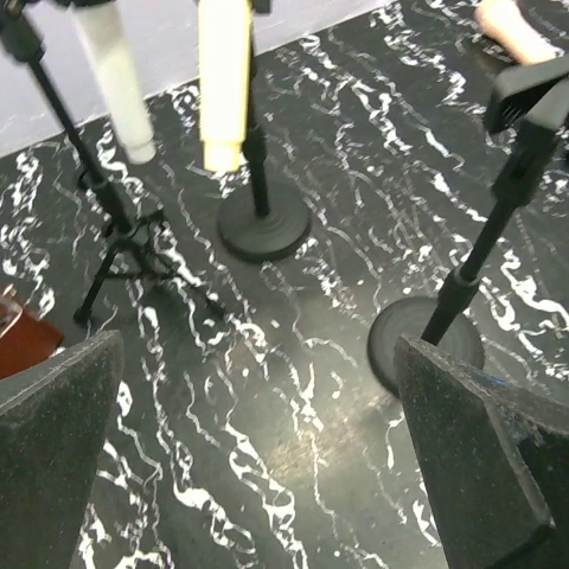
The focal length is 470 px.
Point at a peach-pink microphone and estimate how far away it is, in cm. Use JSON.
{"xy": [516, 24], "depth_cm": 63.0}
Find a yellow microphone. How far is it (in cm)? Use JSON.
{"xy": [223, 83], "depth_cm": 30.4}
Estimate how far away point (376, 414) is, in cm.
43.0
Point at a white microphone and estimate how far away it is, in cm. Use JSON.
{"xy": [114, 81], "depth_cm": 36.3}
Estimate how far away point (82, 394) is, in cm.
11.8
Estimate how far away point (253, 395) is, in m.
0.448
